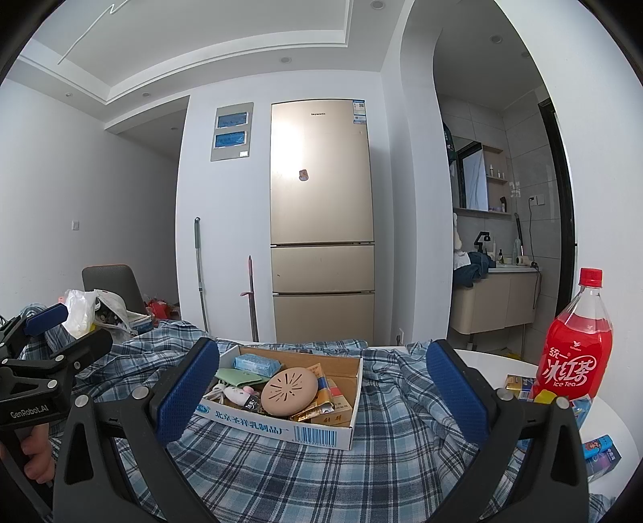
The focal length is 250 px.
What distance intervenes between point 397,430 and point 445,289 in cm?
122.9

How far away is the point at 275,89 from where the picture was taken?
1.617 meters

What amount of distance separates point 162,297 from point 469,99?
444.9 centimetres

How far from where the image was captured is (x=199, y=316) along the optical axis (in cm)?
180.3

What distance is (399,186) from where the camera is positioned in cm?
153.3

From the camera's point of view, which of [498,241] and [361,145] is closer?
[361,145]

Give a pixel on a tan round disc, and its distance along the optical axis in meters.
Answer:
(287,392), 0.284 meters

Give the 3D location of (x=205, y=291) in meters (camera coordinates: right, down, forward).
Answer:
(-0.904, 0.176, 1.785)

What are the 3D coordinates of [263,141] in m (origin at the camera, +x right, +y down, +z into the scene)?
(-0.433, -0.967, 1.664)

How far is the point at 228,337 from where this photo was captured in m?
1.816

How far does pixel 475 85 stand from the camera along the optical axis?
4.328 ft

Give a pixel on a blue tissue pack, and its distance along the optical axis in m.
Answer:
(257, 364), 0.395 m

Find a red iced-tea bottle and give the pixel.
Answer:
(574, 346)

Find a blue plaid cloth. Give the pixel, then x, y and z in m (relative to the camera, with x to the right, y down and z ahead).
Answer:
[382, 463], at (0.067, 0.213, 0.202)

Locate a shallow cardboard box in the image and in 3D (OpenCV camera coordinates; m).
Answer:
[289,427], at (-0.035, 0.179, 0.236)

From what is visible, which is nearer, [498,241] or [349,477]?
[349,477]

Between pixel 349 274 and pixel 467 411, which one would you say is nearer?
pixel 467 411

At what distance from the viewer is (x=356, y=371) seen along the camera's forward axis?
15.79 inches

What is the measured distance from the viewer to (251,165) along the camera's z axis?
1685 mm

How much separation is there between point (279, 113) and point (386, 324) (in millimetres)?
1608

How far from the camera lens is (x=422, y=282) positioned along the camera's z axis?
51.66 inches

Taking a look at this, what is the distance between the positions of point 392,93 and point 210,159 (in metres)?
1.469
